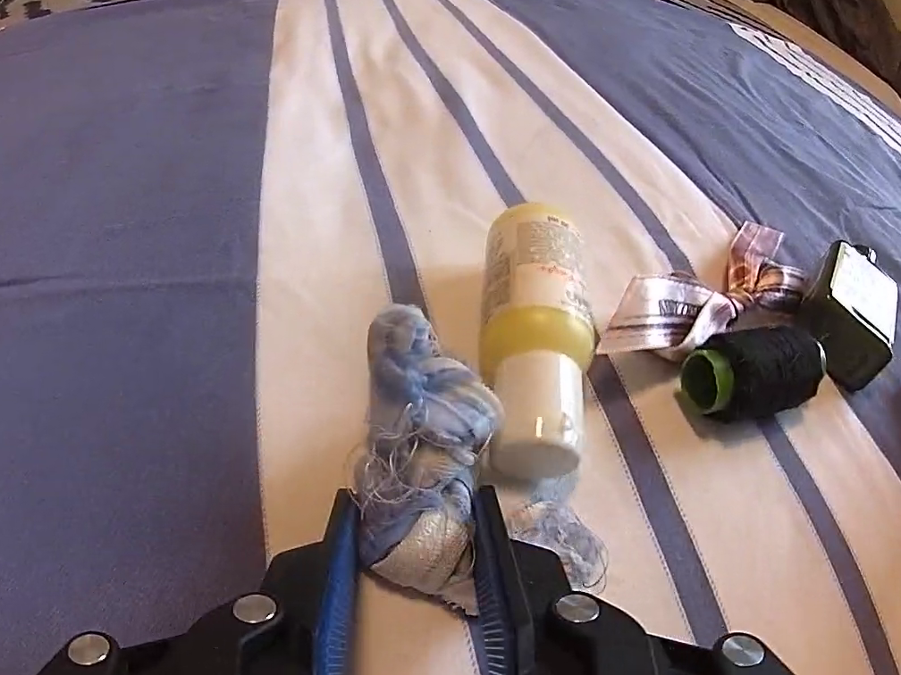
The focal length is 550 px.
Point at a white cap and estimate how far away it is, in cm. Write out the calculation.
Location: (538, 386)
Edge pixels: (536, 479), (539, 350)
Size in pixels = √((539 − 536)² + (479 − 350)²) = 129 px
True size ≈ 3.1 cm
Depth = focal length × true size / size in pixels = 550 × 3.1 / 129 = 13.2 cm
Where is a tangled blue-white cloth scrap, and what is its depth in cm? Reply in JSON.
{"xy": [433, 414], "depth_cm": 11.1}
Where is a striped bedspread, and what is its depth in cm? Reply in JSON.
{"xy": [37, 370], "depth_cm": 14.2}
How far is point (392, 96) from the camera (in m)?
0.274
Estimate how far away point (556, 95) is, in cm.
28.8
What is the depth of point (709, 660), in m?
0.066
